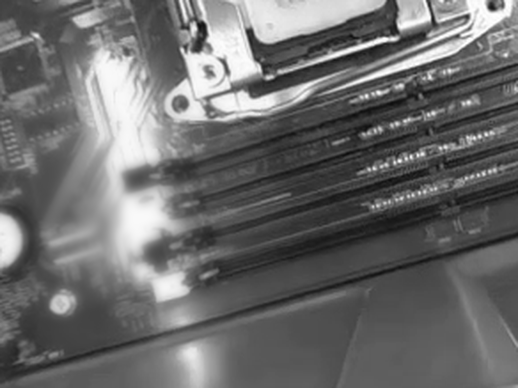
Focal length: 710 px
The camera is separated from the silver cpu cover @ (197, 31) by 202 mm.
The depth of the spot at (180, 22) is 203 mm.
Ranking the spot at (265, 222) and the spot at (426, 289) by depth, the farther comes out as the spot at (265, 222).
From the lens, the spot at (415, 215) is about 194 mm away.
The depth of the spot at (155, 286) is 194 mm.
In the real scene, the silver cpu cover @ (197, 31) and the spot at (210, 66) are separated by 11 mm, point to point.
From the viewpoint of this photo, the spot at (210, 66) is 201 mm away.
